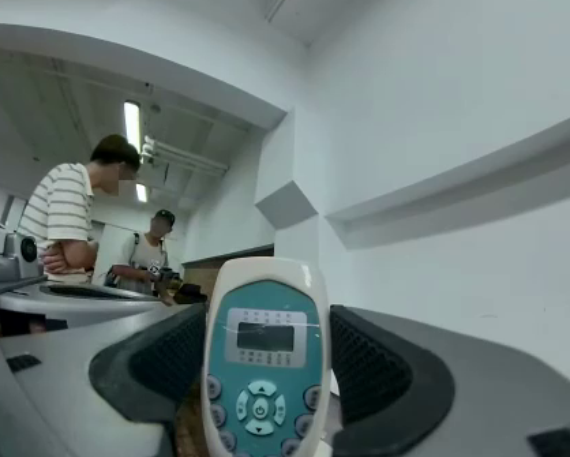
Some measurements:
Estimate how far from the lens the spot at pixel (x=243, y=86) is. 988 mm
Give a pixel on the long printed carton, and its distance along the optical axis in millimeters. not in the image
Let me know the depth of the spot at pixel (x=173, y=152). 2644 mm
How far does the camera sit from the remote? 76 mm
